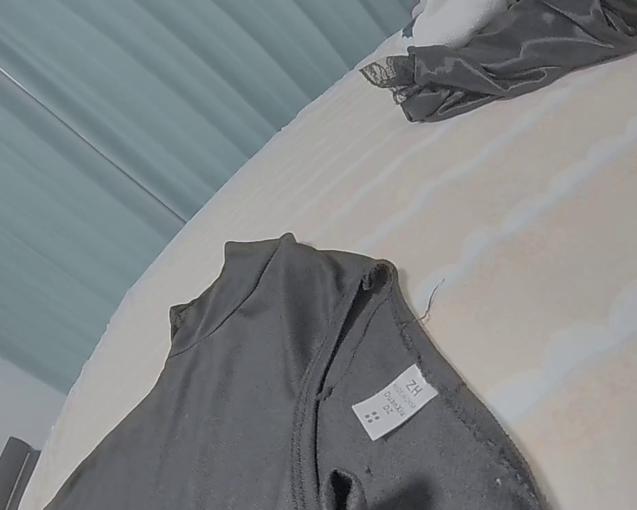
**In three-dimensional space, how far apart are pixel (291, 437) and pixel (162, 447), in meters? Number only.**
0.15

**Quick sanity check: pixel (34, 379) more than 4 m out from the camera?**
no

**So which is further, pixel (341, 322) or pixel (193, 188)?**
pixel (193, 188)

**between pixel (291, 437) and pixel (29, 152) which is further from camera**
pixel (29, 152)

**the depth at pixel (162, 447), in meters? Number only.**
0.24

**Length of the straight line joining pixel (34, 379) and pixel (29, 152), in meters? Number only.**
1.61

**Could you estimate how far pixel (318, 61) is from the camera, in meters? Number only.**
1.48

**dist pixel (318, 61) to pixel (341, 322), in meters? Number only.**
1.54

